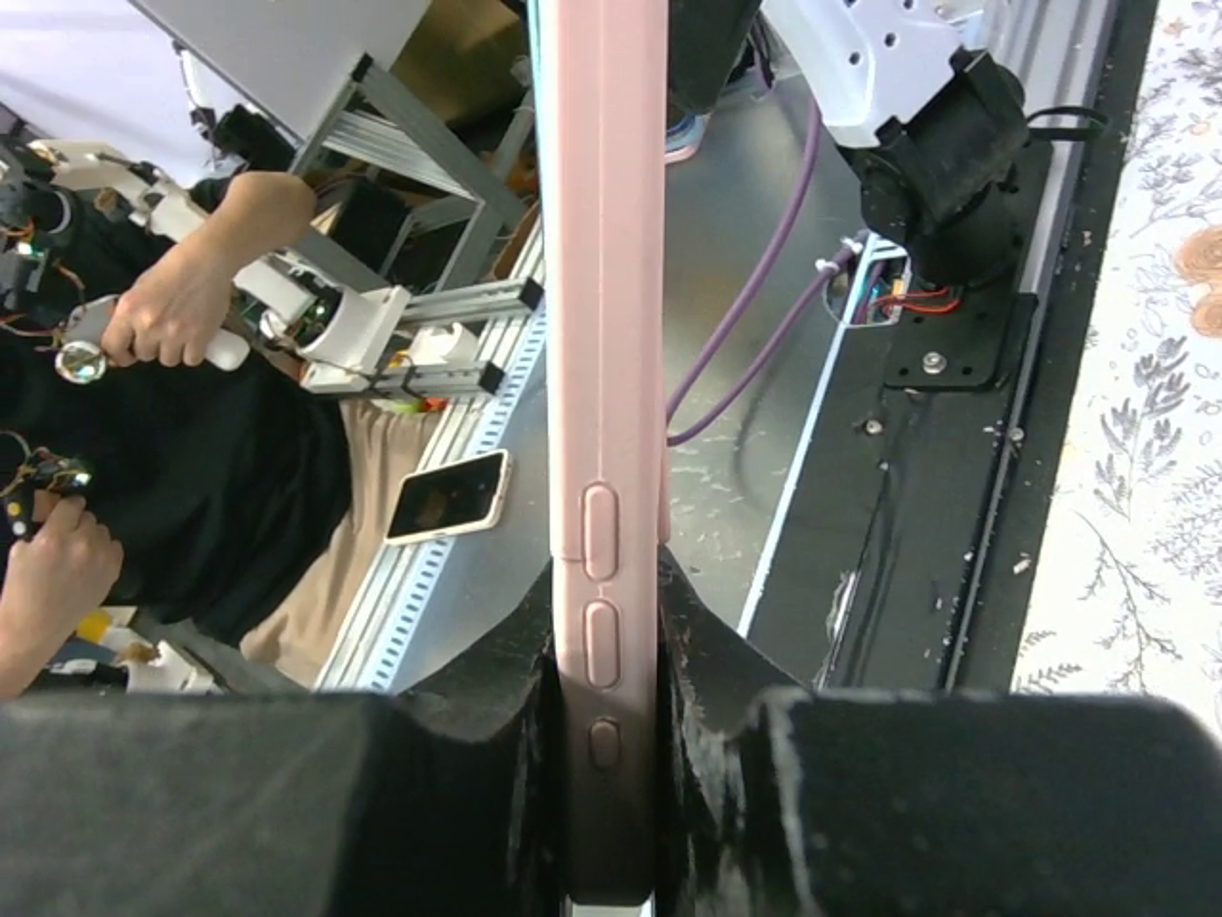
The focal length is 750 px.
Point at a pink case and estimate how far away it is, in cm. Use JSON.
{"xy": [600, 94], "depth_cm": 7.0}
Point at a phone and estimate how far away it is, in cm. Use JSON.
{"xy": [455, 497], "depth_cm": 73.2}
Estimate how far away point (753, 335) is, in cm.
59.4
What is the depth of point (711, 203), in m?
0.709
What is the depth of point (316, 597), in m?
0.964
